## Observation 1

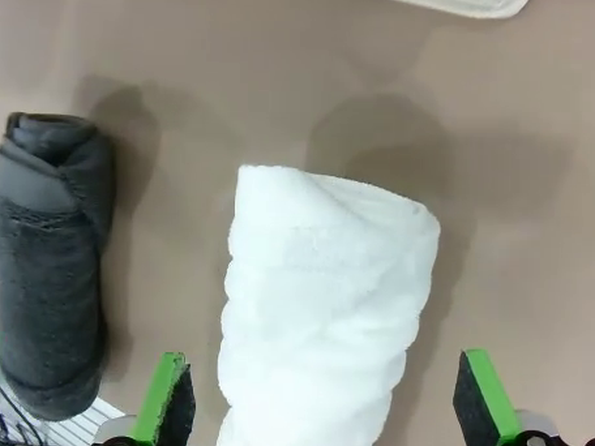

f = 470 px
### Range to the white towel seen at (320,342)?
16.3 cm

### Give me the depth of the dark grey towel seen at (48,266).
23.7 cm

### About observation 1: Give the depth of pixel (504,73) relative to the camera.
18.4 cm

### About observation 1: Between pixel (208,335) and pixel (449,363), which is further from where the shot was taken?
Pixel (208,335)

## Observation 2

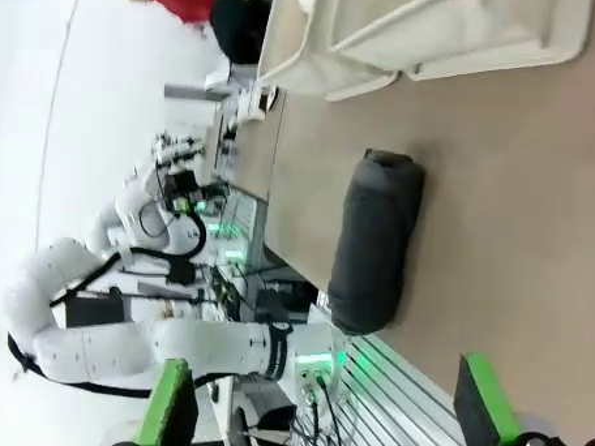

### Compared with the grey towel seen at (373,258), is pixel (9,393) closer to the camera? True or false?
False

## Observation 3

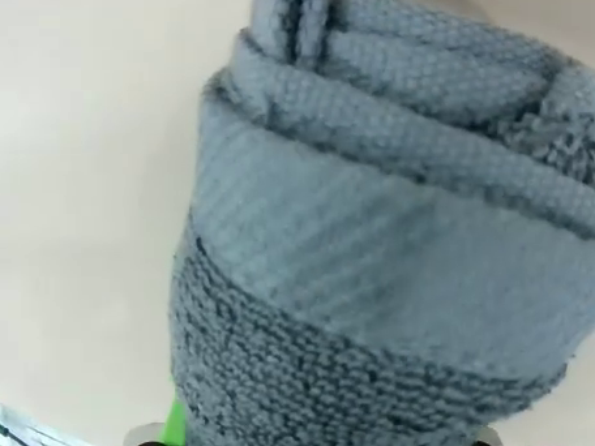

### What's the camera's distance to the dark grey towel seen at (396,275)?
5.7 cm

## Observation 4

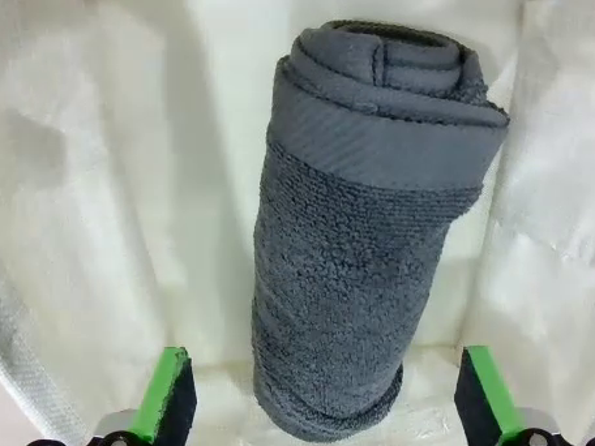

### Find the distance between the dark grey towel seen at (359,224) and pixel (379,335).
5.3 cm

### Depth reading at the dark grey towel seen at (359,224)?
14.5 cm

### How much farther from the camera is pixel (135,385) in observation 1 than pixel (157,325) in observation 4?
6.8 cm

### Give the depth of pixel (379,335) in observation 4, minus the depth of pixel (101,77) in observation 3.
4.9 cm

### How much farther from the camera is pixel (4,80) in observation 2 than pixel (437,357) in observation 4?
375.2 cm

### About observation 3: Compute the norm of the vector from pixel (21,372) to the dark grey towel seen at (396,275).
24.5 cm

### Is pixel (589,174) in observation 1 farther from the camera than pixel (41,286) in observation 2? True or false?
False

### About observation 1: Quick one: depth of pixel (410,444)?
23.9 cm

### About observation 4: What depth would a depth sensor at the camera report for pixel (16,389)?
12.6 cm

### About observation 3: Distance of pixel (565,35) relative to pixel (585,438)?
15.5 cm

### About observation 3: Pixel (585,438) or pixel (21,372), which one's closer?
Pixel (585,438)

